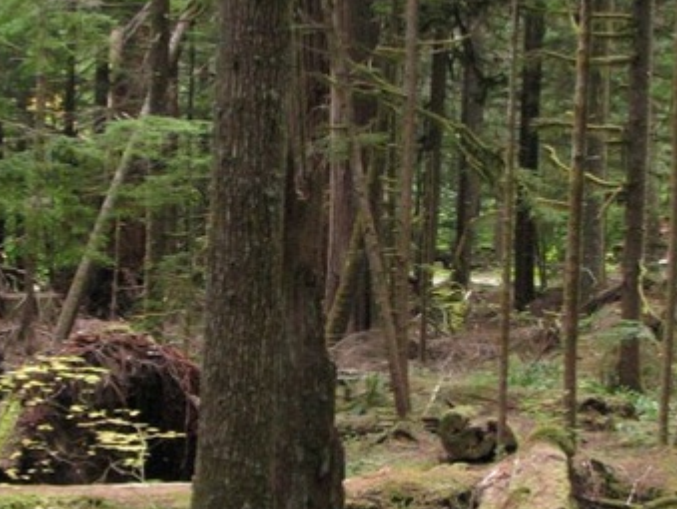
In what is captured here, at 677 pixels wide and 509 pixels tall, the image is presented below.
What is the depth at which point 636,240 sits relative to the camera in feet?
45.5

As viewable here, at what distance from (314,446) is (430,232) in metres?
15.9

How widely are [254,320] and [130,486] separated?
4.10 meters

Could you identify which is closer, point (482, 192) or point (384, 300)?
point (384, 300)

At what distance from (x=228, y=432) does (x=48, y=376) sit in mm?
5235

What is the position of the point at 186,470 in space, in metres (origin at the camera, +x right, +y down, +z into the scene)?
(-1.46, 2.07, 10.33)

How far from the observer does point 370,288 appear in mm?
18928

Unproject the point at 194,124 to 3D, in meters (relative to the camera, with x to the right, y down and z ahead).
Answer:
(-1.77, -1.60, 13.27)

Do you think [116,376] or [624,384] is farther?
[624,384]

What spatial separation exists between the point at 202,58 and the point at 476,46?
254 inches

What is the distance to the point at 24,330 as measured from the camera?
14.9 m

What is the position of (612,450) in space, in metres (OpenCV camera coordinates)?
(2.77, 1.98, 10.95)

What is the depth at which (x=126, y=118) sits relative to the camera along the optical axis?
13364 mm

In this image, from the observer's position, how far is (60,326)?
14.1m

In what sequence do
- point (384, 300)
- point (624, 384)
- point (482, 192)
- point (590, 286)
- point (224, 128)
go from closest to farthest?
point (224, 128), point (384, 300), point (624, 384), point (590, 286), point (482, 192)

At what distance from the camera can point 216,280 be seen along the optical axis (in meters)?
4.86

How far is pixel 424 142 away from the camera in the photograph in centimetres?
2142

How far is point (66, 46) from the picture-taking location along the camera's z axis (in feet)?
46.7

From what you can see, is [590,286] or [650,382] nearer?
[650,382]

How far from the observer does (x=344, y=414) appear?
13.9m

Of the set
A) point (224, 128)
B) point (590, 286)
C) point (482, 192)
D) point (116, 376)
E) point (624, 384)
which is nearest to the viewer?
point (224, 128)

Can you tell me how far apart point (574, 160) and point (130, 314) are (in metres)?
8.08

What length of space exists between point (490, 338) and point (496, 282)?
12588 millimetres
